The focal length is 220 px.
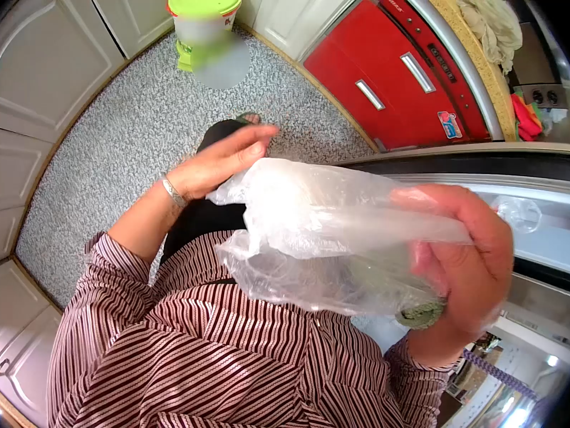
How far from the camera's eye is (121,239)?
9.18 inches

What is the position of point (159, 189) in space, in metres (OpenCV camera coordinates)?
(-0.164, -0.032, 0.252)

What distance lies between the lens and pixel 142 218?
244 mm

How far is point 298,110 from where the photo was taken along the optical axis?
91.1 centimetres

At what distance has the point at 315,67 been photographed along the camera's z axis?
30.55 inches

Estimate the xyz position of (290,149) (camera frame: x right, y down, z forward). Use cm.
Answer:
(2.4, -27.8, 92.3)

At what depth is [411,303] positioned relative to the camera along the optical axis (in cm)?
13.0

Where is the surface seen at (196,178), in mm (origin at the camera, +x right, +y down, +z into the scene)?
(-109, -45, 256)

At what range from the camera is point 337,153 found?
99.1 cm

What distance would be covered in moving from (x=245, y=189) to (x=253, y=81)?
79.3 centimetres

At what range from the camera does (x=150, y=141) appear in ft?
2.408

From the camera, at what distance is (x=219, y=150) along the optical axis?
0.270 m

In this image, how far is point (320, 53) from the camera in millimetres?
684
